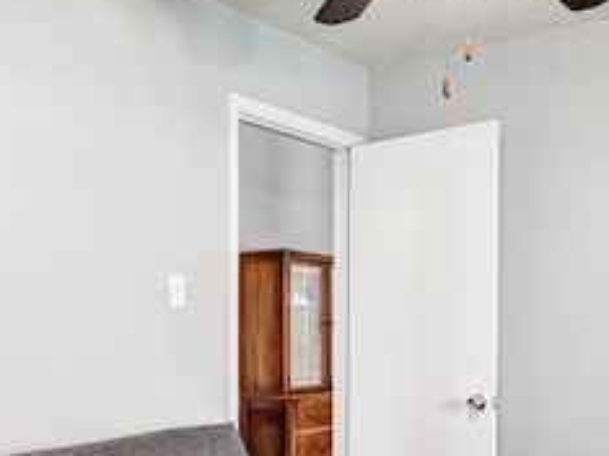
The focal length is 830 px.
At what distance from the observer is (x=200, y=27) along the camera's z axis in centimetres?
309

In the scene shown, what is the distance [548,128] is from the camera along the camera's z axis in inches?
131

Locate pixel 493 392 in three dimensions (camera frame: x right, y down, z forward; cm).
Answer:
(75, 65, 319)

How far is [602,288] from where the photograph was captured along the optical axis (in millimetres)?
3130

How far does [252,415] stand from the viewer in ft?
15.1

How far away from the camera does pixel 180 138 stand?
2.95 meters

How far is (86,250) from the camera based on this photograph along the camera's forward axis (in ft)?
8.55

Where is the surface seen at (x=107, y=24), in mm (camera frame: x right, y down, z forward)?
(-615, -633, 2763)

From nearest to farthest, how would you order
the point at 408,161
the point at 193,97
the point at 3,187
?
the point at 3,187 → the point at 193,97 → the point at 408,161

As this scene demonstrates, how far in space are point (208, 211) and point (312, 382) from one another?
1.95 metres

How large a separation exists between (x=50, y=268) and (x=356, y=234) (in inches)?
61.3

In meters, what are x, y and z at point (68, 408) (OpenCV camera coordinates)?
(-0.70, 0.54, 2.50)

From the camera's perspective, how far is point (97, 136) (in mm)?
2679

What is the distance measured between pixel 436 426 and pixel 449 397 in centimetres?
14

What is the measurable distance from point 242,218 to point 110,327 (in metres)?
2.16

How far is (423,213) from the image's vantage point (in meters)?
3.49

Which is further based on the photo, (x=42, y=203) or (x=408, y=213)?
(x=408, y=213)

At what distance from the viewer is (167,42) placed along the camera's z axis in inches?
116

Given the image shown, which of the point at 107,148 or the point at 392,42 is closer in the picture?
the point at 107,148

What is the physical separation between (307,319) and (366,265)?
1.20m

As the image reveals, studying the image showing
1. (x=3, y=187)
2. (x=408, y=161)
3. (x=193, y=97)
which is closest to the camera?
(x=3, y=187)

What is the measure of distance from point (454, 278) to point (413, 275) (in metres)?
0.20

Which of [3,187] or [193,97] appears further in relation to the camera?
[193,97]
